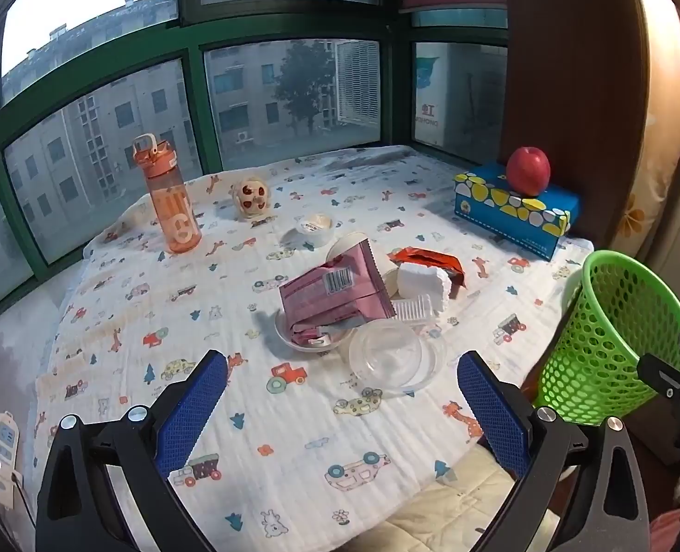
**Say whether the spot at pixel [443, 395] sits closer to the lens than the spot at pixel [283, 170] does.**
yes

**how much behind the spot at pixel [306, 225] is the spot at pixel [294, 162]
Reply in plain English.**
I'd say 308 mm.

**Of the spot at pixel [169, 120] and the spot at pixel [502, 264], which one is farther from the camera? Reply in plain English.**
Looks like the spot at pixel [169, 120].

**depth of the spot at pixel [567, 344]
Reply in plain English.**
Close to 323 mm.

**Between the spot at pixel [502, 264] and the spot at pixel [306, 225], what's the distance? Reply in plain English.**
About 326 mm.

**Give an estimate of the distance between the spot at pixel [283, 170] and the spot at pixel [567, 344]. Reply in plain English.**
About 776 mm, straight-line.

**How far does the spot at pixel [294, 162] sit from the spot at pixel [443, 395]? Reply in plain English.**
Looks like 725 mm.

